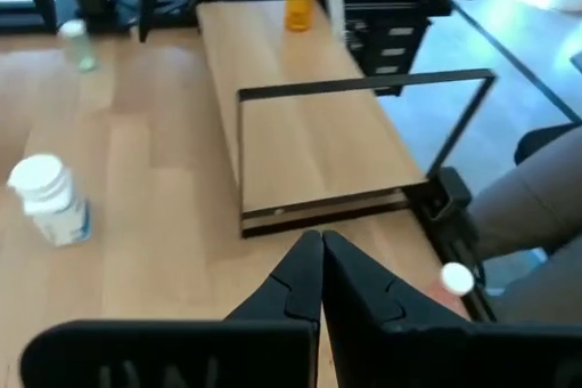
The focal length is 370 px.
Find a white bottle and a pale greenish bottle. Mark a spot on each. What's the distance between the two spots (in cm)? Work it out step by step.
White bottle: at (41, 180), depth: about 30.2 cm
Pale greenish bottle: at (72, 32), depth: about 47.9 cm
Offset across the image: about 21.2 cm
Depth offset = 47.9 - 30.2 = 17.7 cm
Distance = sqrt(offset across the image^2 + depth offset^2) = sqrt(21.2^2 + 17.7^2) = 27.6 cm
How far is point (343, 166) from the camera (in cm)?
39.3
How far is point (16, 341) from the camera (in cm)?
30.1
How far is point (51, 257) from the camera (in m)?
0.35
